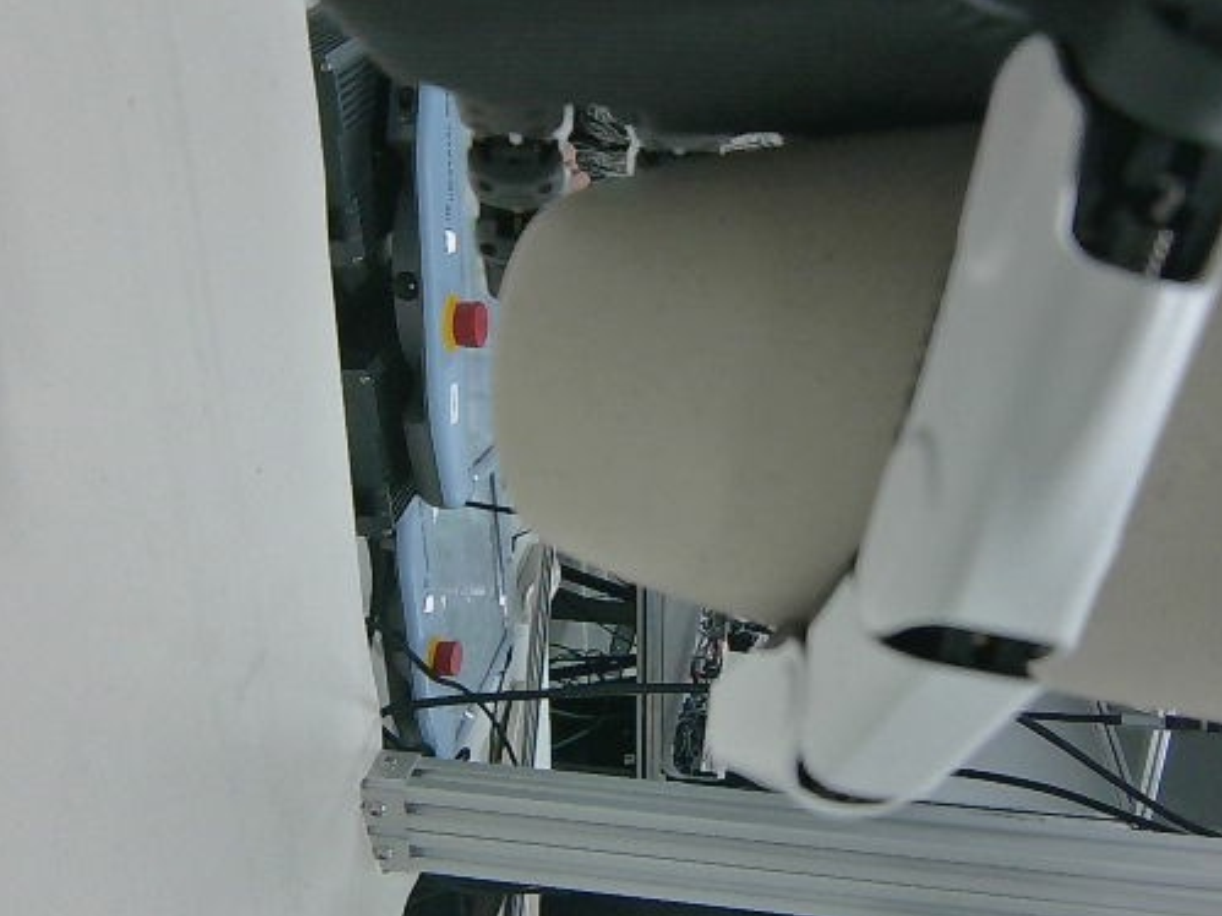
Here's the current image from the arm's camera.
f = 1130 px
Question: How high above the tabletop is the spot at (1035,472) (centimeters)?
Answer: Its height is 26.6 centimeters.

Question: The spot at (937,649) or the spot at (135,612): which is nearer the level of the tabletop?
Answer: It's the spot at (135,612).

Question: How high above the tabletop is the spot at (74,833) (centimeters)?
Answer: It's 0.0 centimeters up.

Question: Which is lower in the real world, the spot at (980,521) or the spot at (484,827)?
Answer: The spot at (484,827) is lower.

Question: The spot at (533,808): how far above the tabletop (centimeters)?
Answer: It's 10.0 centimeters up.

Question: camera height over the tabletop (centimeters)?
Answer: It's 25.0 centimeters up.

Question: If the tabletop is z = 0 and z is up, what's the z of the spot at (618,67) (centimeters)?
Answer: Its height is 23.1 centimeters.

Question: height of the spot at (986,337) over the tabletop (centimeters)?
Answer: Its height is 26.1 centimeters.

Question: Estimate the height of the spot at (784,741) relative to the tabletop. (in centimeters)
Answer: Its height is 24.8 centimeters.

